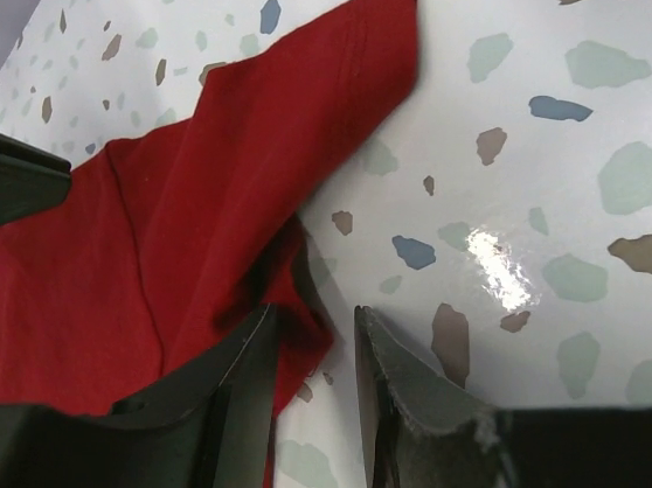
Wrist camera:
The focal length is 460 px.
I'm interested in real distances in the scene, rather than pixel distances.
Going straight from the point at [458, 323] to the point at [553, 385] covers 1.2 inches.
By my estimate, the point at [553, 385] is 4.6 inches from the camera.
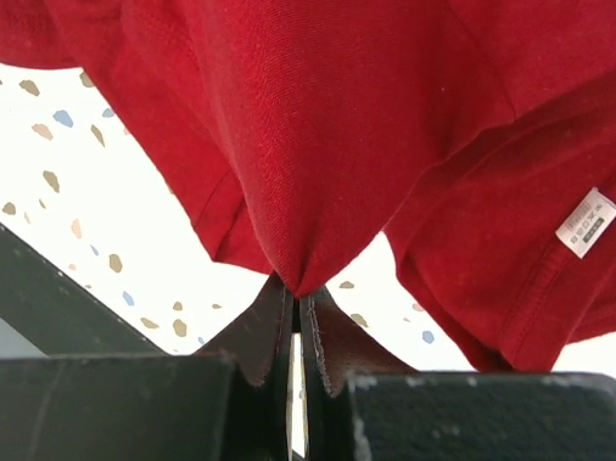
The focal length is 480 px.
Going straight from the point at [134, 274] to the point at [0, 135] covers 5.8 inches.
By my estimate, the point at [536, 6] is 6.8 inches from the camera.
